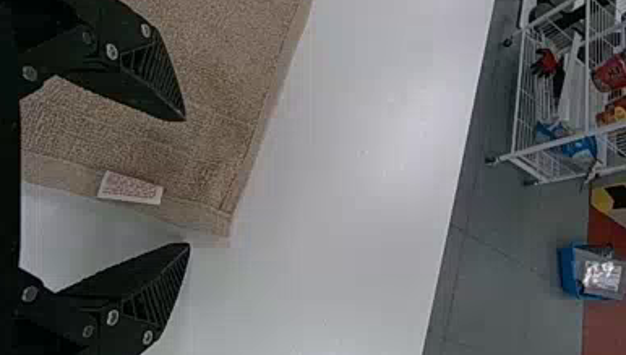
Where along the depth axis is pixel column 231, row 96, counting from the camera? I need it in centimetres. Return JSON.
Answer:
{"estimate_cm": 22.2}
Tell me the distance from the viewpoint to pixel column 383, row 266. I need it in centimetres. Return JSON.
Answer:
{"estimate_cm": 24.2}
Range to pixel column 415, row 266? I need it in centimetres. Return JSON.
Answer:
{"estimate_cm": 25.3}
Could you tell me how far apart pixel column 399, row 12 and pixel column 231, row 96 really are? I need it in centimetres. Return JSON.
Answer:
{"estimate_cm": 17.6}
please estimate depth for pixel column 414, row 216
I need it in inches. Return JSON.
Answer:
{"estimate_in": 10.3}
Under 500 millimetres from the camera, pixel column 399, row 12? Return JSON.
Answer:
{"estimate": true}
